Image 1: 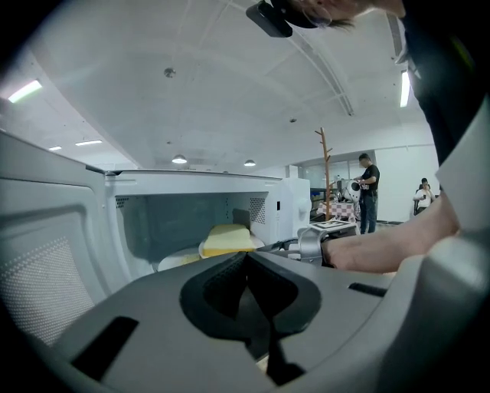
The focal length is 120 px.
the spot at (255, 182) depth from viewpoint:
242 mm
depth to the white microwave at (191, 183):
171 mm
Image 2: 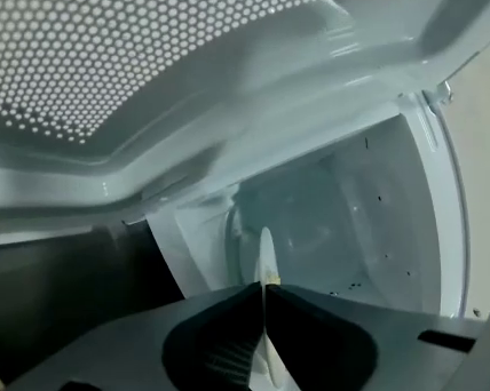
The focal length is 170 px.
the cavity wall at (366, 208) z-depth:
241 mm
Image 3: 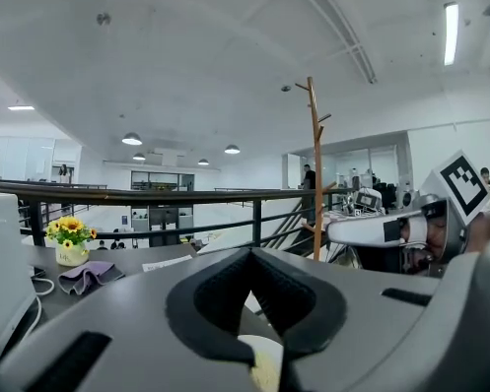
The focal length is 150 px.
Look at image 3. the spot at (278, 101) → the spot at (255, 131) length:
1512 mm
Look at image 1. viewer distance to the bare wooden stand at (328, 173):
1110 mm
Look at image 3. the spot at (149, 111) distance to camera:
3553 mm
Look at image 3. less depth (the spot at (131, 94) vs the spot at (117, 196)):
the spot at (117, 196)
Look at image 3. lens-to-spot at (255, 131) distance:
4999 mm
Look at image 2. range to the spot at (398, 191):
127 mm
